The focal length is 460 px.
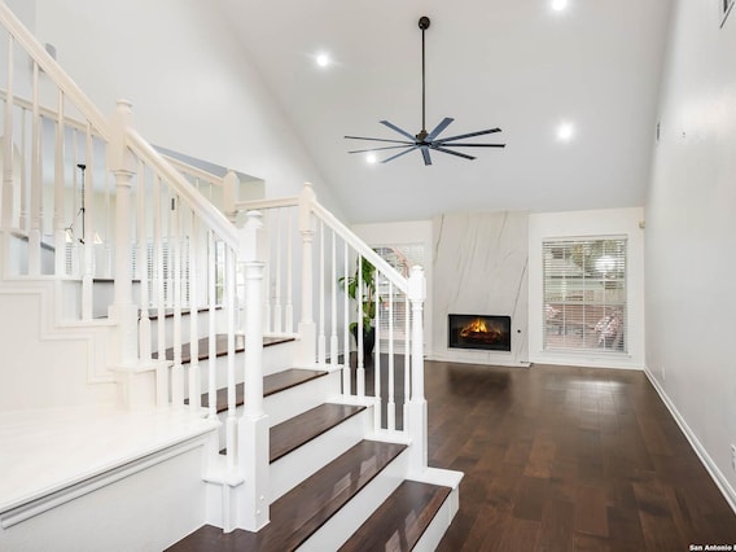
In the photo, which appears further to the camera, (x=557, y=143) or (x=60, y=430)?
(x=557, y=143)

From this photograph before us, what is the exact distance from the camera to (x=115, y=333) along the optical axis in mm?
2225

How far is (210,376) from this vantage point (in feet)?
6.37

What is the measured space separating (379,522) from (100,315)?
7.10ft

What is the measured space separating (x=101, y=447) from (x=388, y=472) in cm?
134

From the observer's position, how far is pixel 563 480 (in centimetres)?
290

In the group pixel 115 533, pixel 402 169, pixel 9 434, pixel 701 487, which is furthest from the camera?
pixel 402 169

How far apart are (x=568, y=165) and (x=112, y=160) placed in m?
5.67

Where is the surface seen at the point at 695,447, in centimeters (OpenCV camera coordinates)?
(249, 131, 336)

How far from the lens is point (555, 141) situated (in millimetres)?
5862

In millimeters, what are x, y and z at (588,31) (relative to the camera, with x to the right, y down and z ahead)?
(2282, -2521, 4610)

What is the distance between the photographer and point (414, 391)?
2706mm

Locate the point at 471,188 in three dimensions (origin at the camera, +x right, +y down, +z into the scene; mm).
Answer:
(1590, -1346, 6949)

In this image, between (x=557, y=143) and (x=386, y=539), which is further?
(x=557, y=143)

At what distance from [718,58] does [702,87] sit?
428 millimetres

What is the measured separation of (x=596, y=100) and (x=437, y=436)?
4.24 m

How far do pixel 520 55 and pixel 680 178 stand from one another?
220cm

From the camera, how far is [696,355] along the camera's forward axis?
3.36 m

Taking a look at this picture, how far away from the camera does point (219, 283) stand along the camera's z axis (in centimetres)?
470

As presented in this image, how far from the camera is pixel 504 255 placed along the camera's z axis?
7210 millimetres

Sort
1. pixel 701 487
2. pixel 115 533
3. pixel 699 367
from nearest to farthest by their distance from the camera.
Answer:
pixel 115 533, pixel 701 487, pixel 699 367

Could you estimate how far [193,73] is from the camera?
4919 millimetres

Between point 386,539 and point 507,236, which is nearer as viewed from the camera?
point 386,539
